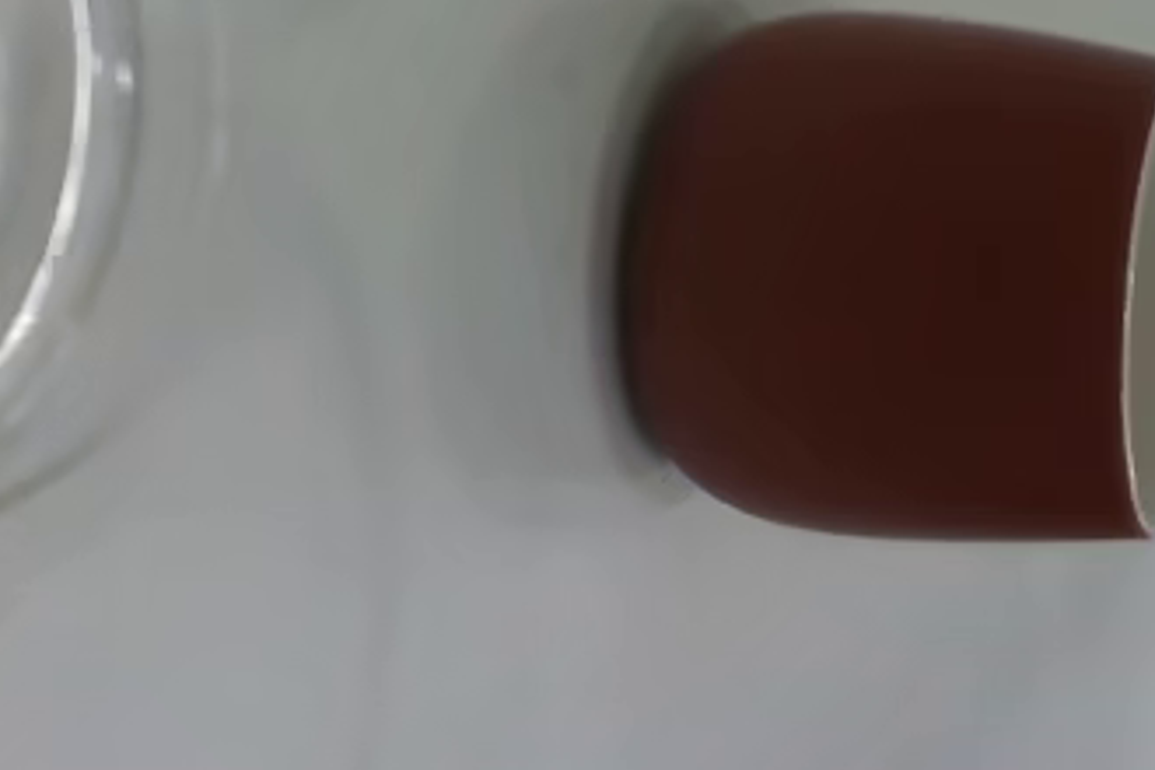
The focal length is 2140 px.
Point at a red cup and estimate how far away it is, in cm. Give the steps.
Pixel: (918, 278)
Edges: (917, 19), (917, 537)
Size in the image = 537 − 19 = 518 px
Physical size ≈ 8.7 cm
Distance from the camera = focal length × physical size / size in the image = 2140 × 8.7 / 518 = 35.9 cm
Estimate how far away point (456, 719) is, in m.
0.324
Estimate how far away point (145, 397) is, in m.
0.252
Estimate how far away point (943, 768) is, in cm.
56.5
